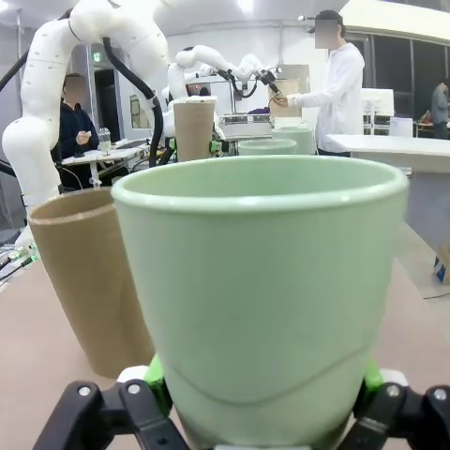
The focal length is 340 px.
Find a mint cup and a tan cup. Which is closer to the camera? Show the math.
Mint cup: at (259, 255), depth ≈ 6.0 cm
Tan cup: at (195, 114), depth ≈ 63.1 cm
Compare the depths: 6.0 < 63.1
Closer: mint cup
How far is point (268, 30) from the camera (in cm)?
527.7
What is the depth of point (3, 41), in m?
2.724
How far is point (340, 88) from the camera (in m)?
1.810
